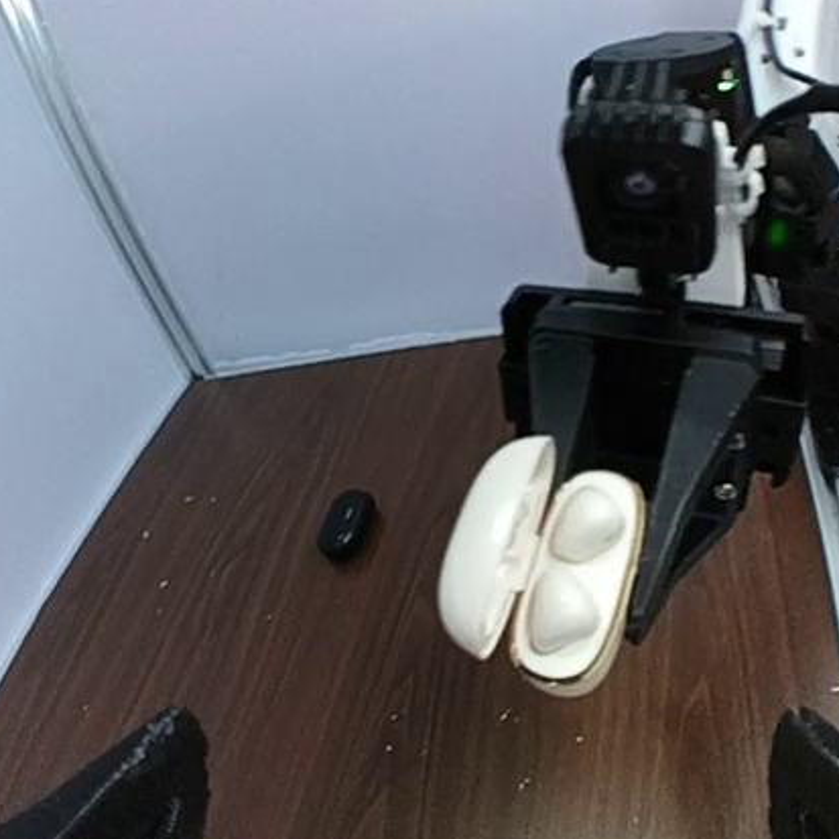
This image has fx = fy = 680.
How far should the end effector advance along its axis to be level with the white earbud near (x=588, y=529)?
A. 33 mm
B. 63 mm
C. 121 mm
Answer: B
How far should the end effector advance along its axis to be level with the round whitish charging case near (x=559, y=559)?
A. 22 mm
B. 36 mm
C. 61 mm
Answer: C
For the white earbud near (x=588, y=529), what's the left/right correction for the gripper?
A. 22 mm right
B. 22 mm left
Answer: A
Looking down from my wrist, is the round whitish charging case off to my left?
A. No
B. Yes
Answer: A
